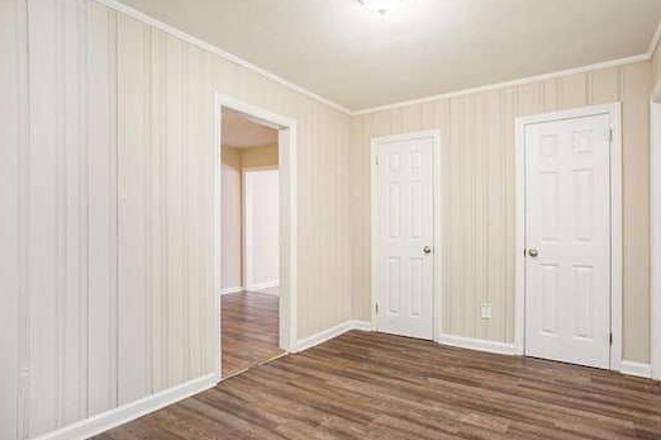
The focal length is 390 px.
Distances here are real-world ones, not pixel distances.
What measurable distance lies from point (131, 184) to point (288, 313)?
71.4 inches

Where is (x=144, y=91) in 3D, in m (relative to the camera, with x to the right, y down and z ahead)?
(-1.16, -0.80, 2.45)

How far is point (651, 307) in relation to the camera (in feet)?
9.47

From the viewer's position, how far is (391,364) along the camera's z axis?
127 inches

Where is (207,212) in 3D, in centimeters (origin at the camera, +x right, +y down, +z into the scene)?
(-90, -5, 282)

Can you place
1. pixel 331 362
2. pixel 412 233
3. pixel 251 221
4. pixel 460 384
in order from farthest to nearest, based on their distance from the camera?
pixel 251 221
pixel 412 233
pixel 331 362
pixel 460 384

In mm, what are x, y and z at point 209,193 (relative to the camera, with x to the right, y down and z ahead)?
(-888, -192, 2839)

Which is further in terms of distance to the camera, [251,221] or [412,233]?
[251,221]

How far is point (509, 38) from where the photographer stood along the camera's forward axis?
2704 mm

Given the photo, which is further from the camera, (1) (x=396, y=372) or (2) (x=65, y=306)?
(1) (x=396, y=372)

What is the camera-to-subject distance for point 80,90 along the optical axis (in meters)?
2.14

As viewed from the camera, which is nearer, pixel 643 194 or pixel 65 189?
pixel 65 189

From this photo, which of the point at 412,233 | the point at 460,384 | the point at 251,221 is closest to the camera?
the point at 460,384

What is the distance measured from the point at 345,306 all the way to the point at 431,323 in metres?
0.96

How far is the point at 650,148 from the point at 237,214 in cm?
579

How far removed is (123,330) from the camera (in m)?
2.29

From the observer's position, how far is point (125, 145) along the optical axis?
2.34 m

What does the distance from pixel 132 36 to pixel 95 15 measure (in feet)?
0.69

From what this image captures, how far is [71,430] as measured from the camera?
2.03 m

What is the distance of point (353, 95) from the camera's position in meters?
3.92

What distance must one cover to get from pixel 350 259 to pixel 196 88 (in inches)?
98.2

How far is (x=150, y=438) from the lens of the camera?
209cm

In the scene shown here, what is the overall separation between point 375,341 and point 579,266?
1.95 m
